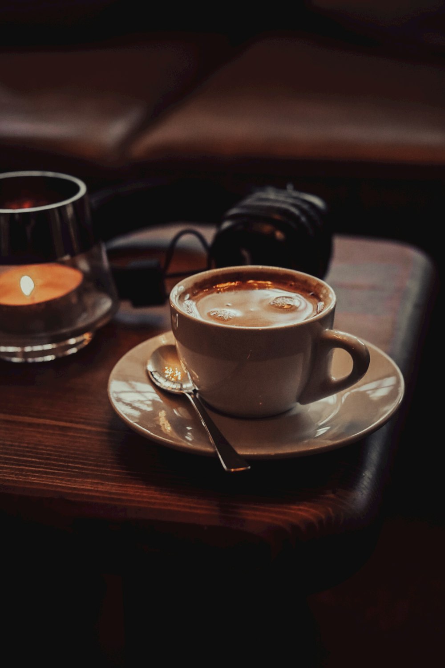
i need the depth for the milk foam at column 251, row 304
(Unit: centimeters) -> approximately 51.8 cm
Find the distance between the white saucer at column 258, row 432 and the camera. (Unit: centimeters) -> approximately 48.7 cm
Tell me if the metal spoon at column 184, row 385 is nearer to the camera than 100 cm. Answer yes or no. -> yes
What's the camera's distance to the ceramic coffee cup at column 259, row 339? (Unit: centimeters) -> approximately 47.6 cm
At what distance from the camera does the spoon handle at column 218, row 439 appear? (Unit: centimeters) -> approximately 47.1 cm
More than 100 cm between the camera and the surface at column 30, row 460? Answer yes or no. -> no
